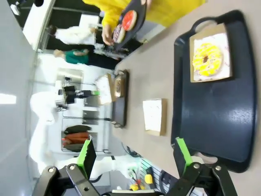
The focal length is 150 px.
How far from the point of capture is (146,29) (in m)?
2.778

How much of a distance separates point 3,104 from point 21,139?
1301 mm

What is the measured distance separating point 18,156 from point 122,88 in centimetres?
350.2

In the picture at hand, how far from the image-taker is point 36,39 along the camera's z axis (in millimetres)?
3570

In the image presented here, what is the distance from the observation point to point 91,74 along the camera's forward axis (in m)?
4.499

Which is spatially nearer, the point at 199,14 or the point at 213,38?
the point at 213,38

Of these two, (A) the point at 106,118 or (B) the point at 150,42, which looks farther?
(A) the point at 106,118

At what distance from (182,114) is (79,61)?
2.777m

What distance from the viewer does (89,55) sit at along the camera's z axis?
2840 millimetres

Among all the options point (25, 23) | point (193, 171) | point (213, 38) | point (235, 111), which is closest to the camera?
point (193, 171)

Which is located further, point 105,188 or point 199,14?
point 105,188

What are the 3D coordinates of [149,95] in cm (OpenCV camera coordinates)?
(8.6, -2.7, 70.1)

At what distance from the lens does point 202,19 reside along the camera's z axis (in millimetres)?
352

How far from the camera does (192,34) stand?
1.374 ft

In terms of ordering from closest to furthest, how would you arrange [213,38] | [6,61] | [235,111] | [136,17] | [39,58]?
1. [235,111]
2. [213,38]
3. [136,17]
4. [6,61]
5. [39,58]

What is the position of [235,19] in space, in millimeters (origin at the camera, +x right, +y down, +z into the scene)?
(275, -215, 276)

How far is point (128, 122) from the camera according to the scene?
2.957 ft

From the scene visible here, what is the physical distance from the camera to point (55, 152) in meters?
3.741

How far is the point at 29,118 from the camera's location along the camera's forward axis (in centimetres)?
361.2

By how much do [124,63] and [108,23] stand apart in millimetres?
395

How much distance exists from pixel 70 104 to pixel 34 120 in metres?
1.229

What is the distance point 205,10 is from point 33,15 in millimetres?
5049

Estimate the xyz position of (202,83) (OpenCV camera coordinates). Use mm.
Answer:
(209, -52, 397)
